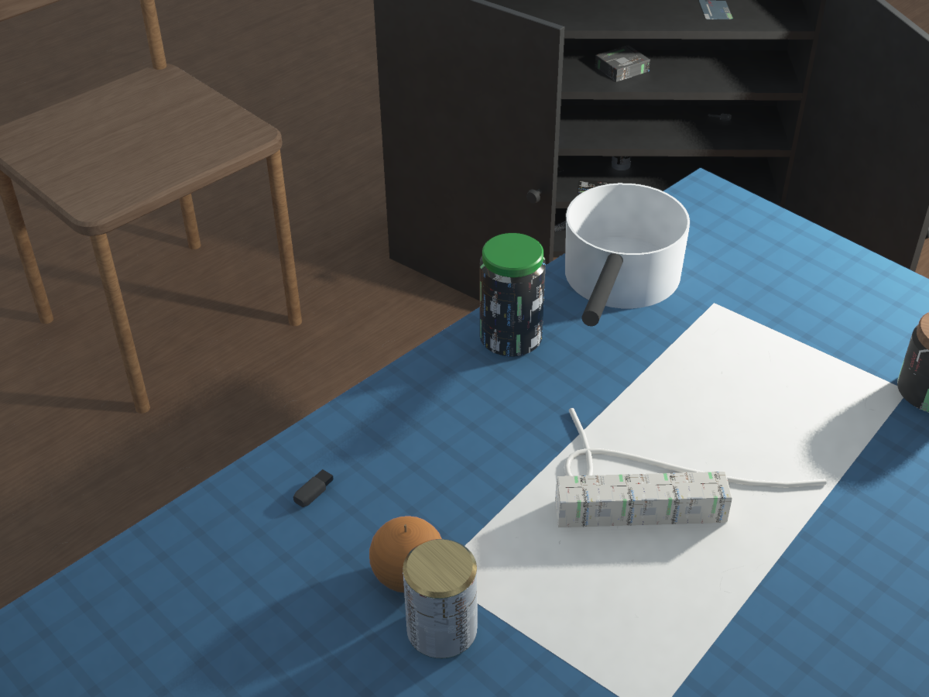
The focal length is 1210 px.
What distance separates the pot @ (624, 231) from the camera?
A) 10.8 feet B) 3.2 feet C) 5.8 feet
Answer:
C) 5.8 feet
Does point (578, 248) fall at a range of less than 3 feet from the camera?
A) No B) Yes
Answer:
A) No
How far from the camera would you say the plug @ (313, 489) is?
A) 4.6 feet B) 8.5 feet
Answer:
A) 4.6 feet
Measure the straight-line distance from the pot @ (624, 231) to the plug @ (313, 489).
A) 1.2 feet B) 2.1 feet
Answer:
B) 2.1 feet
please estimate depth for the box @ (642, 499)
A) 4.4 feet B) 2.8 feet
Answer:
A) 4.4 feet
From where this photo was taken, how far away is point (825, 615)?
A) 0.9 feet B) 2.0 feet C) 9.1 feet D) 4.2 feet
Answer:
D) 4.2 feet
Point (649, 232) or point (42, 442): which one is nearer the camera?
A) point (649, 232) B) point (42, 442)
Answer:
A) point (649, 232)
how far away is point (493, 163) from the camera in this shot
A) 4.0 feet B) 29.7 feet C) 7.8 feet D) 15.2 feet
Answer:
C) 7.8 feet
